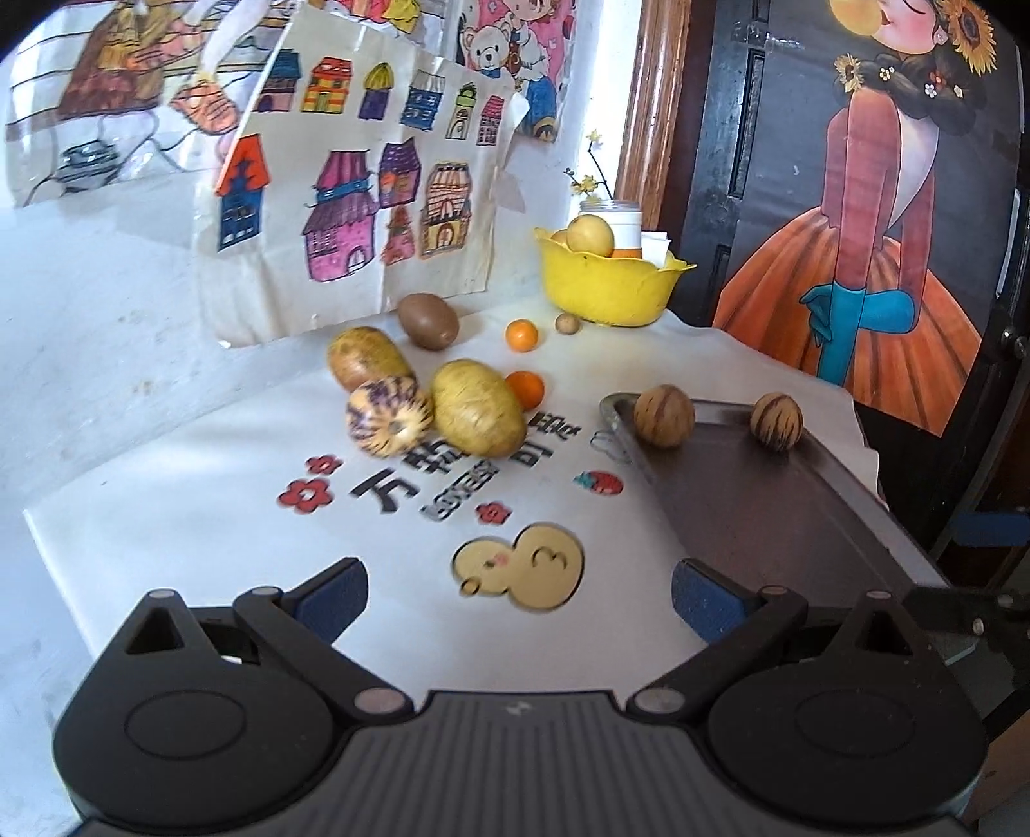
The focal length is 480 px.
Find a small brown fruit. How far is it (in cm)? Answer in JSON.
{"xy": [663, 414], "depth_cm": 33.8}
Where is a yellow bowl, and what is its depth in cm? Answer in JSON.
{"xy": [613, 291], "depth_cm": 54.8}
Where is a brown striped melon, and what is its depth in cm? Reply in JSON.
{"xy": [777, 422], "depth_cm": 36.1}
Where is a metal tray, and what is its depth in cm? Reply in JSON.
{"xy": [795, 521], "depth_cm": 28.9}
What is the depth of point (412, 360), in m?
0.43
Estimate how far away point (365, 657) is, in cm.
17.3
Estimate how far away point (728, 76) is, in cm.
63.1
